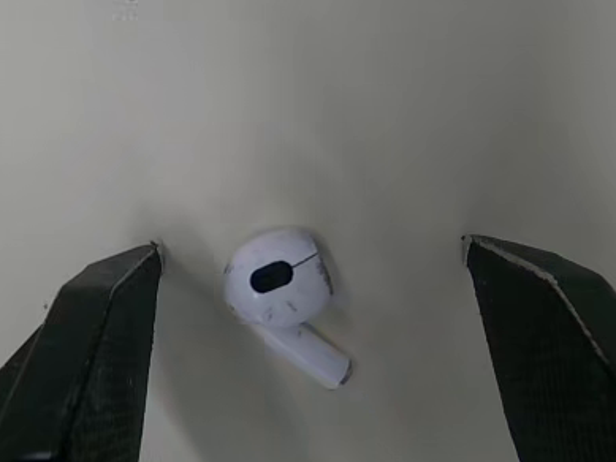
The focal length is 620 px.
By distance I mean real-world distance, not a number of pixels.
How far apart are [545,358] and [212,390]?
0.06 metres

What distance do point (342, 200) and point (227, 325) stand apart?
0.093 ft

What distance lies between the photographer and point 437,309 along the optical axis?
0.352 feet

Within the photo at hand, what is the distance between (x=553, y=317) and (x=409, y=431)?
46 mm

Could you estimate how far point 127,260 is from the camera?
0.09m

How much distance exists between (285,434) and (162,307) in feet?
0.10

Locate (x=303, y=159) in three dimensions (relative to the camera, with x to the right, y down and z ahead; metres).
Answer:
(-0.001, -0.011, 0.097)

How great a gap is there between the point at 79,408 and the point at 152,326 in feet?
0.12

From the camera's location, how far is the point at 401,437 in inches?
4.46

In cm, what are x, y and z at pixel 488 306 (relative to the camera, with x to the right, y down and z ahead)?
(2.7, 1.1, 9.7)

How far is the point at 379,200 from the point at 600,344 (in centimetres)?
4.1

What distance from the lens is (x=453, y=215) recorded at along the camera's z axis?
103mm

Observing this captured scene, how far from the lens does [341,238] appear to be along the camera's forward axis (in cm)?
10.2

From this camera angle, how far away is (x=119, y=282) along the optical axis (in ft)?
0.27

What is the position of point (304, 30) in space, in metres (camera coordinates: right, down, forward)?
(-0.001, -0.030, 0.092)

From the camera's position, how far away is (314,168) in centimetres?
9.8

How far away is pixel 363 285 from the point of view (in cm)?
10.4

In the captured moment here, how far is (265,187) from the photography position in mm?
98
